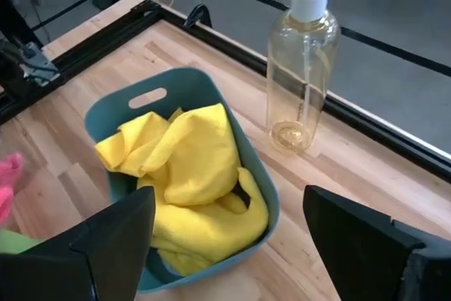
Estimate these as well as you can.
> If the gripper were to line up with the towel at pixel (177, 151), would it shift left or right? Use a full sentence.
Measured against the claw, the towel at pixel (177, 151) lies left.
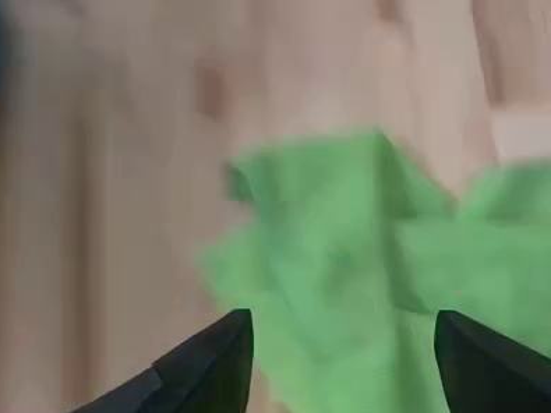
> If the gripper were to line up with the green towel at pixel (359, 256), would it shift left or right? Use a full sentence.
Measured against the claw, the green towel at pixel (359, 256) lies right.
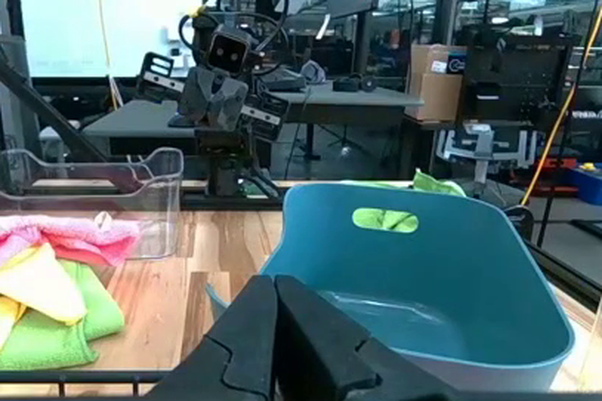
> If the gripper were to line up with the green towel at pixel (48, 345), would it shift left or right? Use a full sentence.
Measured against the claw, the green towel at pixel (48, 345) lies left.
